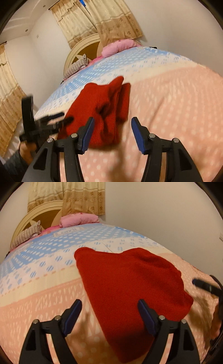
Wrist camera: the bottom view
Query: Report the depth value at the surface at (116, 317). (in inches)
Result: Close to 4.4 inches.
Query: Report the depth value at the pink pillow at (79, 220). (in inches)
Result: Close to 34.4 inches.
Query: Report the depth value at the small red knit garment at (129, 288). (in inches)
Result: Close to 5.7 inches.
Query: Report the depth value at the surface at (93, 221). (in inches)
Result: Close to 38.7 inches.
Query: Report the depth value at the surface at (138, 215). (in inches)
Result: Close to 48.4 inches.
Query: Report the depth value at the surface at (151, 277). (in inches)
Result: Close to 6.2 inches.
